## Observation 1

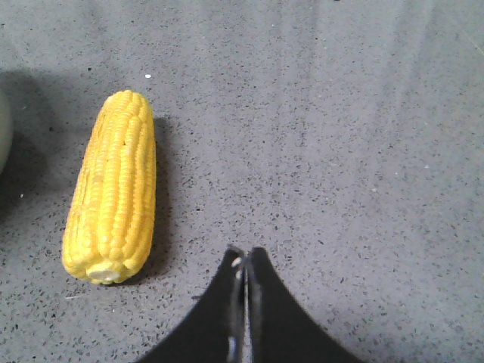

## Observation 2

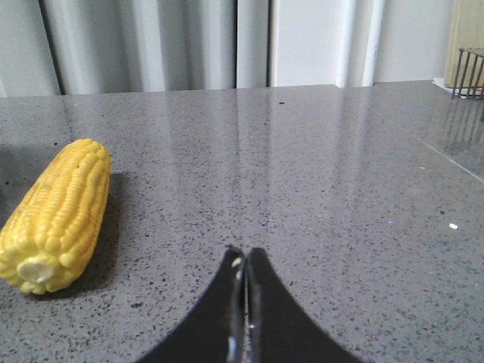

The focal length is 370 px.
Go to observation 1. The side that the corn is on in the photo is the left.
